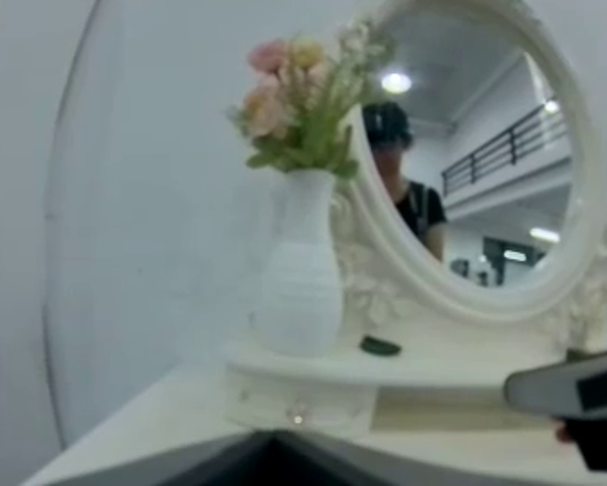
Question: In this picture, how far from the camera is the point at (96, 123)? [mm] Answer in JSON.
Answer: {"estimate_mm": 448}

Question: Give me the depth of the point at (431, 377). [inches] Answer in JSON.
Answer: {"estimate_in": 10.0}

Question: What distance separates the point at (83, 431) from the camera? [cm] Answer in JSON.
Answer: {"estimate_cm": 39.1}

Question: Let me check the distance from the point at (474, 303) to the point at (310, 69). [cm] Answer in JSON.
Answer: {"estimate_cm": 35.7}

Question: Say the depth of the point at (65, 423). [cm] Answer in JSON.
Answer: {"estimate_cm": 39.3}

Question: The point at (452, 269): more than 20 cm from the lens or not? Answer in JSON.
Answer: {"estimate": true}

